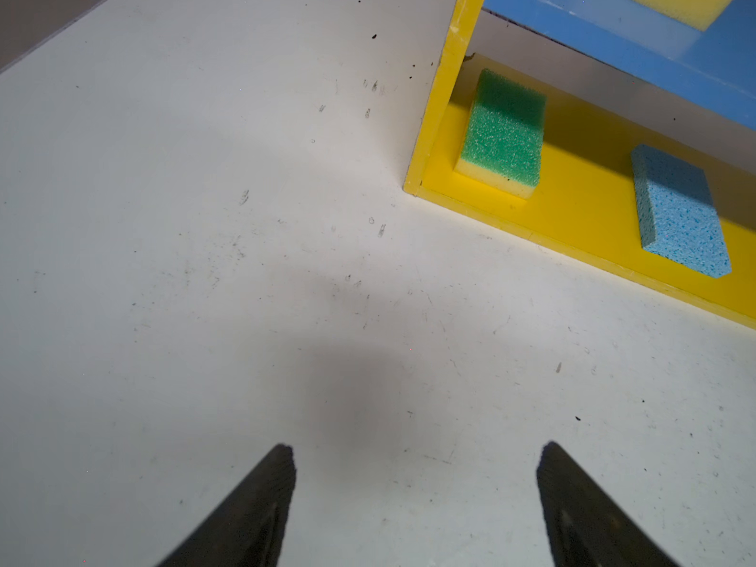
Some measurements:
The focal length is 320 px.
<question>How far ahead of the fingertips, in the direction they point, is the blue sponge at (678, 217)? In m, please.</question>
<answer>0.217 meters.</answer>
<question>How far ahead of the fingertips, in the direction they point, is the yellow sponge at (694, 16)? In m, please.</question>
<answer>0.136 meters.</answer>
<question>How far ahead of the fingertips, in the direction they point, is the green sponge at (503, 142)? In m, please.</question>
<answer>0.224 meters.</answer>
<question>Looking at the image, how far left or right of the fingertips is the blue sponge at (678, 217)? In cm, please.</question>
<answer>Right: 23.8 centimeters.</answer>
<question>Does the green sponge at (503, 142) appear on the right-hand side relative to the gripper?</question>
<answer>Yes.</answer>
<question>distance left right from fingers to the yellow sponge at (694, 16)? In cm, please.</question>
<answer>Right: 14.1 centimeters.</answer>
